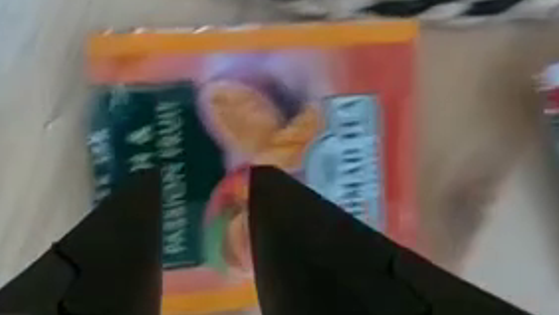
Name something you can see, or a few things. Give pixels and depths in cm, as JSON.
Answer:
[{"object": "orange tea sachet", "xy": [256, 129], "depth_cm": 14.8}]

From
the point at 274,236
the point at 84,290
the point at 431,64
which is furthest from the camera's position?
the point at 431,64

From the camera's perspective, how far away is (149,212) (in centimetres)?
8.6

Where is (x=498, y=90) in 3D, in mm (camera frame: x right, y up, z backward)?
(51, 17, -164)

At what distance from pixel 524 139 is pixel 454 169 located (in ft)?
0.061

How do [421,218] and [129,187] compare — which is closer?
[129,187]

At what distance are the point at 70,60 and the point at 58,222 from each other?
3.7 centimetres

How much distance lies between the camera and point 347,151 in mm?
153

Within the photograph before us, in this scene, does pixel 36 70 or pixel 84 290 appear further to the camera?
pixel 36 70

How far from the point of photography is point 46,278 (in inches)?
2.58

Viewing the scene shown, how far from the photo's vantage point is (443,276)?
74mm

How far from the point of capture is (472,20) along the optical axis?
158 millimetres

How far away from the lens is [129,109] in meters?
0.138

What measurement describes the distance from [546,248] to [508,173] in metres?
0.021

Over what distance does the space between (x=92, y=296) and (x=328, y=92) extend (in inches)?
3.84

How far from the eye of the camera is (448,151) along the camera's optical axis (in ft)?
0.537

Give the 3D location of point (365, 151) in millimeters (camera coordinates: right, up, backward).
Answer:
(19, 2, -155)

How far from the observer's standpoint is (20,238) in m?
0.139
